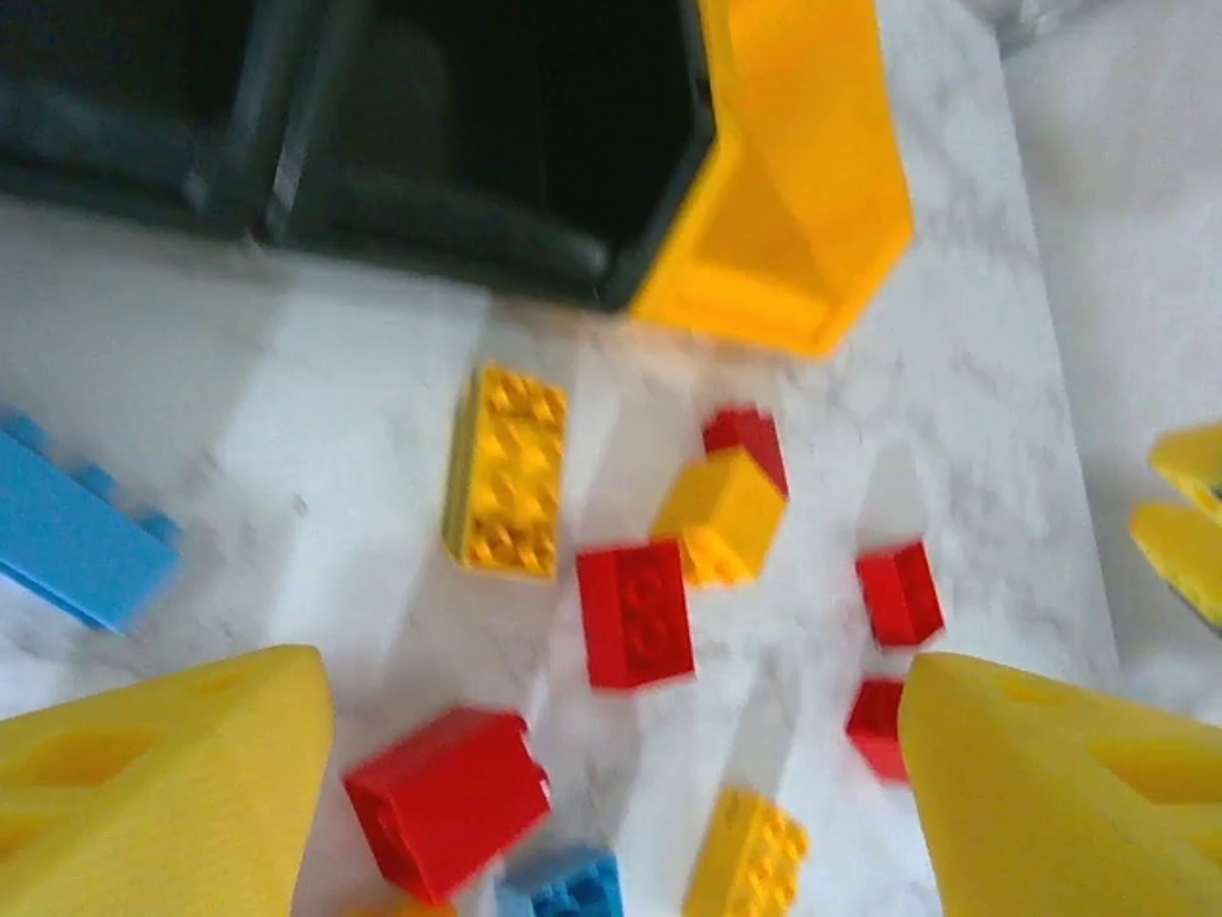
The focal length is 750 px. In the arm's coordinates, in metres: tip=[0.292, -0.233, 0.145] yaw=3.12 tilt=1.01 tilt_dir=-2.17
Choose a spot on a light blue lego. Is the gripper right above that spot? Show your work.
Light blue lego: pixel (569, 883)
Where the gripper would land: (278, 670)
Offset right in the picture ~ 0.087 m
Offset up in the picture ~ -0.060 m
Picture right, in the arm's axes = (cos(yaw), sin(yaw)) = (cos(3.12), sin(3.12)) = (-1.000, 0.022)
Picture up, in the arm's axes = (-sin(yaw), cos(yaw)) = (-0.022, -1.000)
Move = offset right * picture right + offset up * picture up = 0.087 * (-1.000, 0.022) + (-0.060) * (-0.022, -1.000) = (-0.086, 0.062) m
Goal = tip + move = (0.292, -0.233) + (-0.086, 0.062) = (0.206, -0.171) m
Length of the move = sqrt((-0.086)**2 + 0.062**2) = 0.106 m
Lined up (within 0.02 m)? 0.106 >= 0.02, so no
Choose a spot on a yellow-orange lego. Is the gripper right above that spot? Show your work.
Yellow-orange lego: pixel (506, 449)
Where the gripper would land: (278, 670)
Offset right in the picture ~ 0.053 m
Offset up in the picture ~ 0.065 m
Picture right, in the arm's axes = (cos(yaw), sin(yaw)) = (cos(3.12), sin(3.12)) = (-1.000, 0.022)
Picture up, in the arm's axes = (-sin(yaw), cos(yaw)) = (-0.022, -1.000)
Move = offset right * picture right + offset up * picture up = 0.053 * (-1.000, 0.022) + 0.065 * (-0.022, -1.000) = (-0.054, -0.064) m
Goal = tip + move = (0.292, -0.233) + (-0.054, -0.064) = (0.238, -0.297) m
Length of the move = sqrt((-0.054)**2 + (-0.064)**2) = 0.084 m
Lined up (within 0.02 m)? 0.084 >= 0.02, so no
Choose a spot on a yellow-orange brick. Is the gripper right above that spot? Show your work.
Yellow-orange brick: pixel (722, 511)
Where the gripper would land: (278, 670)
Offset right in the picture ~ 0.138 m
Offset up in the picture ~ 0.057 m
Picture right, in the arm's axes = (cos(yaw), sin(yaw)) = (cos(3.12), sin(3.12)) = (-1.000, 0.022)
Picture up, in the arm's axes = (-sin(yaw), cos(yaw)) = (-0.022, -1.000)
Move = offset right * picture right + offset up * picture up = 0.138 * (-1.000, 0.022) + 0.057 * (-0.022, -1.000) = (-0.139, -0.054) m
Goal = tip + move = (0.292, -0.233) + (-0.139, -0.054) = (0.153, -0.287) m
Length of the move = sqrt((-0.139)**2 + (-0.054)**2) = 0.149 m
Lined up (within 0.02 m)? 0.149 >= 0.02, so no
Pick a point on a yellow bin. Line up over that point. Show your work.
Yellow bin: pixel (791, 228)
Where the gripper would land: (278, 670)
Offset right in the picture ~ 0.194 m
Offset up in the picture ~ 0.198 m
Picture right, in the arm's axes = (cos(yaw), sin(yaw)) = (cos(3.12), sin(3.12)) = (-1.000, 0.022)
Picture up, in the arm's axes = (-sin(yaw), cos(yaw)) = (-0.022, -1.000)
Move = offset right * picture right + offset up * picture up = 0.194 * (-1.000, 0.022) + 0.198 * (-0.022, -1.000) = (-0.198, -0.194) m
Goal = tip + move = (0.292, -0.233) + (-0.198, -0.194) = (0.094, -0.427) m
Length of the move = sqrt((-0.198)**2 + (-0.194)**2) = 0.277 m
Lined up already (within 0.02 m)? 0.277 >= 0.02, so no
